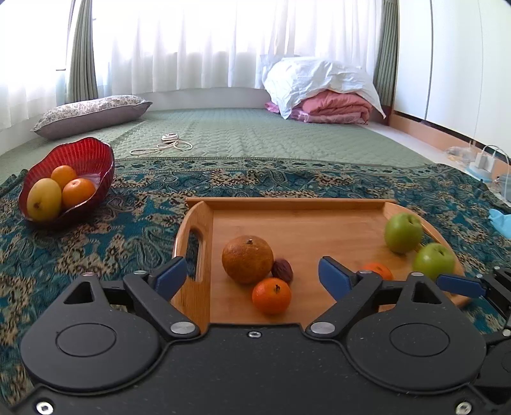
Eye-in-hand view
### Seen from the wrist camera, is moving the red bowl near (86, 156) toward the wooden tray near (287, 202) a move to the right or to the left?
right

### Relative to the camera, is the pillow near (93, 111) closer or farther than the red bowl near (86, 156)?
farther

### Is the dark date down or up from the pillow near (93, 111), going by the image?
down

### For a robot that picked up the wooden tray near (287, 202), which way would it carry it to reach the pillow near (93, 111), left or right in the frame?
left

